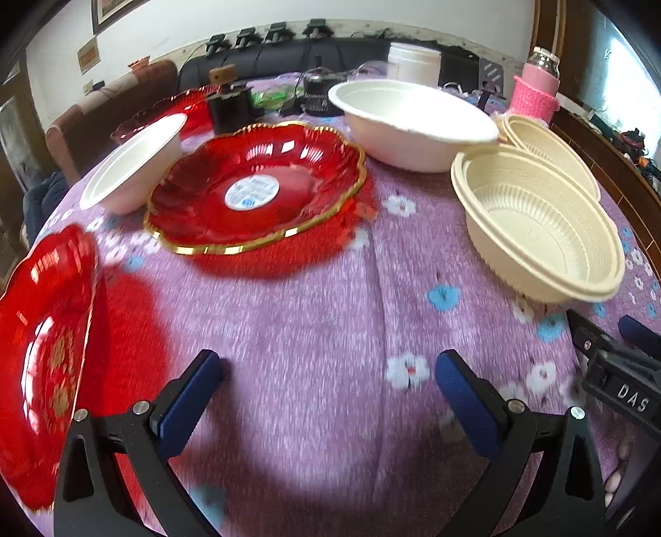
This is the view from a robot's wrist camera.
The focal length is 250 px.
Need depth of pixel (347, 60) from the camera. 91.1 centimeters.
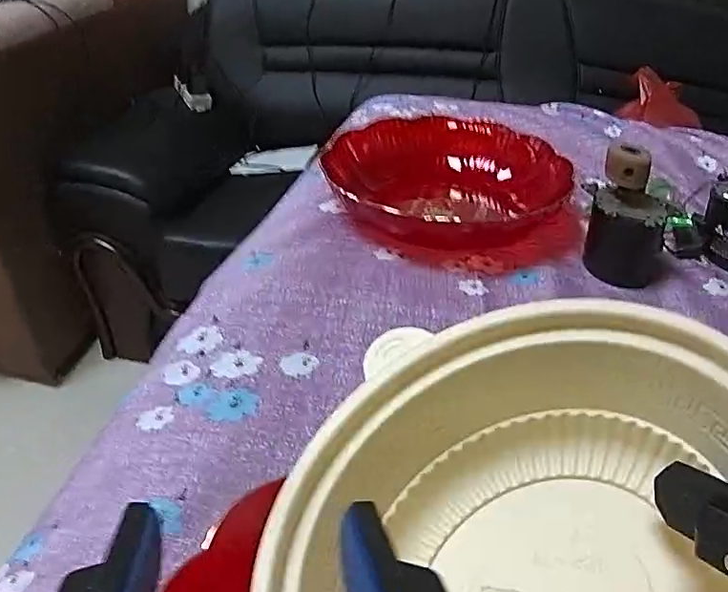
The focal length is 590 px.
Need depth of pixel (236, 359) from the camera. 31.8 centimeters.
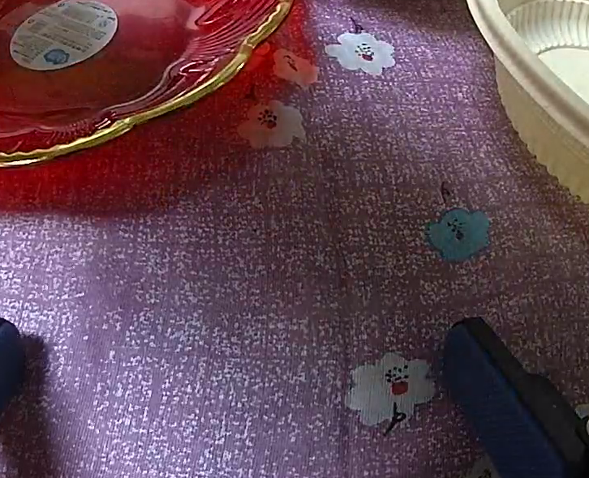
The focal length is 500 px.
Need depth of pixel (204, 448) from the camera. 10.1 centimeters.
